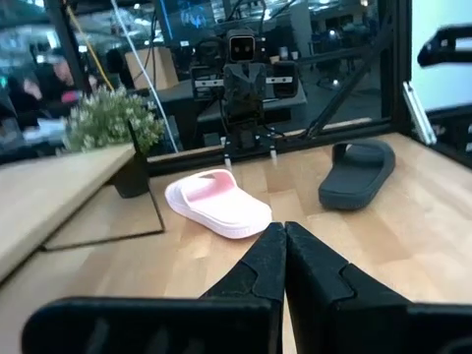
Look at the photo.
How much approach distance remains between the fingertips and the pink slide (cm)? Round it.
Around 40 centimetres forward.

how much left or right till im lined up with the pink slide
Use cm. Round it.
Roughly 10 centimetres to the left.

